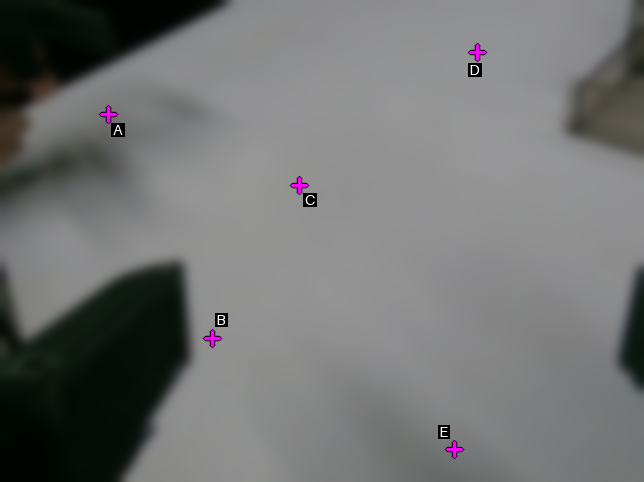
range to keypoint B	0.210 m.
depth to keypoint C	0.268 m.
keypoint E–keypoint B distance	0.117 m.
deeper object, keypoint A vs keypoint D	Keypoint A.
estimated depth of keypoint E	0.144 m.
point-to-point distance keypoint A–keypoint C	0.263 m.
